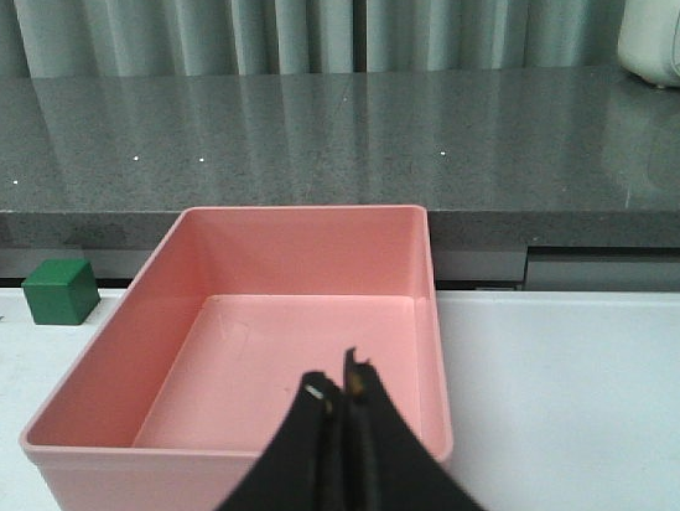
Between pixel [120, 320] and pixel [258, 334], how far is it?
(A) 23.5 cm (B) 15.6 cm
(B)
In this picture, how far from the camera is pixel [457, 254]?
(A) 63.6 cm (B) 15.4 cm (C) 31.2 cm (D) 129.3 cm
(A)
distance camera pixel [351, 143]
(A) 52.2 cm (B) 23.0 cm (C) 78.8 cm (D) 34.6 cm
(C)
